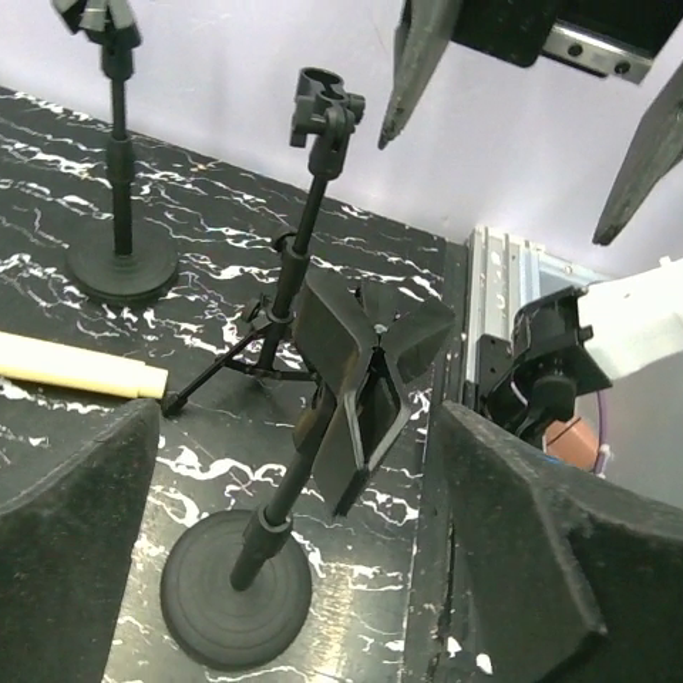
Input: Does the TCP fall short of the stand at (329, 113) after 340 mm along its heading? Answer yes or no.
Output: No.
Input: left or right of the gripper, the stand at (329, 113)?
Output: That's right.
